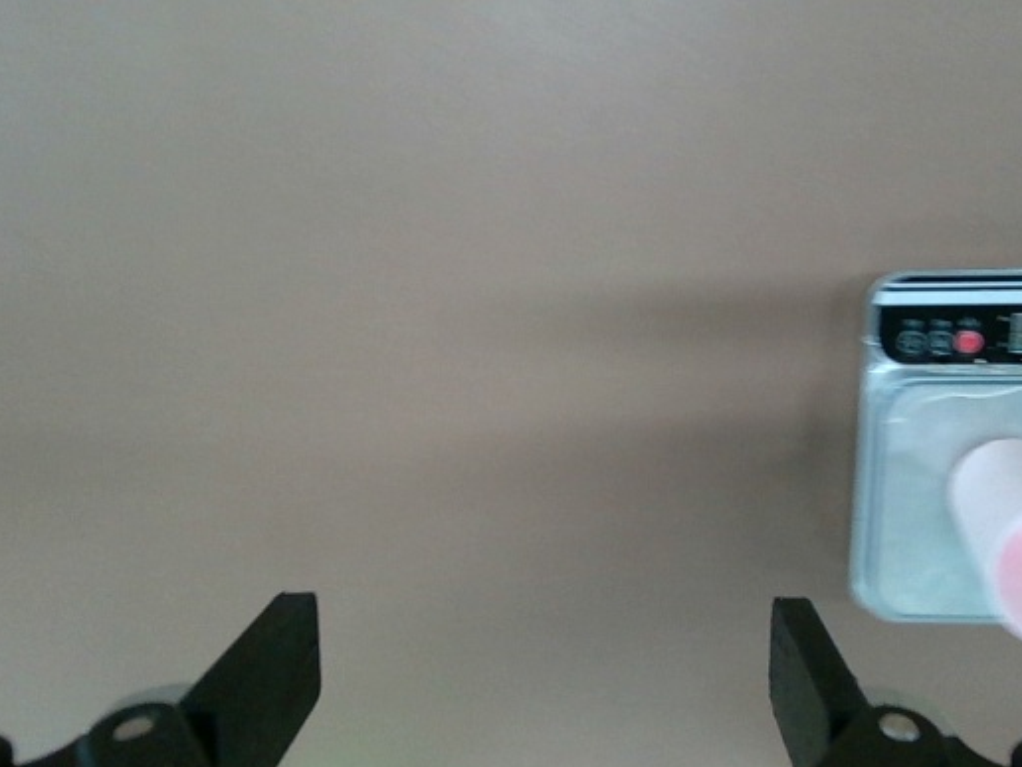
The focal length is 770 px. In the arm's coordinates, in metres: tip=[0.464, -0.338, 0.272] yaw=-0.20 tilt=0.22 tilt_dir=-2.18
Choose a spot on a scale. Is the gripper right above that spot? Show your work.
Scale: at (979, 355)
Spot straight below the gripper: (621, 293)
Error right in the image ~ 0.187 m
Error up in the image ~ -0.026 m
Image right, in the arm's axes = (cos(yaw), sin(yaw)) = (cos(-0.20), sin(-0.20)) = (0.980, -0.199)
Image up, in the arm's axes = (-sin(yaw), cos(yaw)) = (0.199, 0.980)
Move = error right * image right + error up * image up = 0.187 * (0.980, -0.199) + (-0.026) * (0.199, 0.980) = (0.178, -0.063) m
Target = tip + move = (0.464, -0.338) + (0.178, -0.063) = (0.642, -0.401) m
Distance to move = sqrt(0.178**2 + (-0.063)**2) = 0.189 m
Lined up (within 0.02 m)? 0.189 >= 0.02, so no
